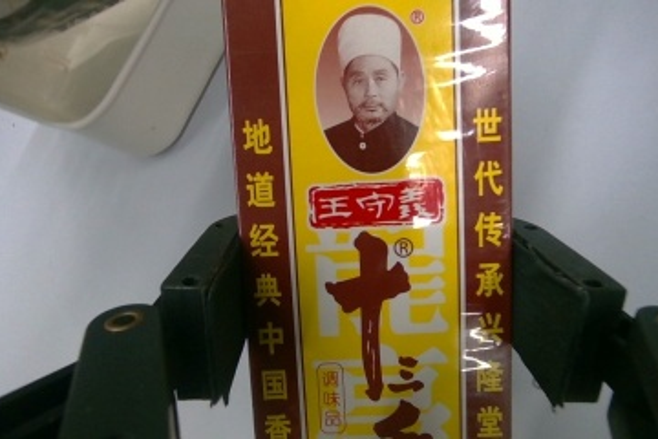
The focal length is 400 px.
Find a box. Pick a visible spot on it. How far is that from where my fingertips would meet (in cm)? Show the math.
Where the fingertips would meet: at (363, 245), depth ≈ 11.4 cm
Box: at (370, 81), depth ≈ 7.3 cm
Forward = object depth − fingertip depth = 7.3 − 11.4 = -4.1 cm
Right of the fingertips ≈ -0.2 cm
Down from the fingertips ≈ -3.3 cm
Straight-line distance = √(forward² + right² + down²) = √((-4.1)² + (-0.2)² + (-3.3)²) = 5.3 cm
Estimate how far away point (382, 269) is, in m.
0.077
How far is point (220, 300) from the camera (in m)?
0.067
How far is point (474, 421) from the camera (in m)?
0.080
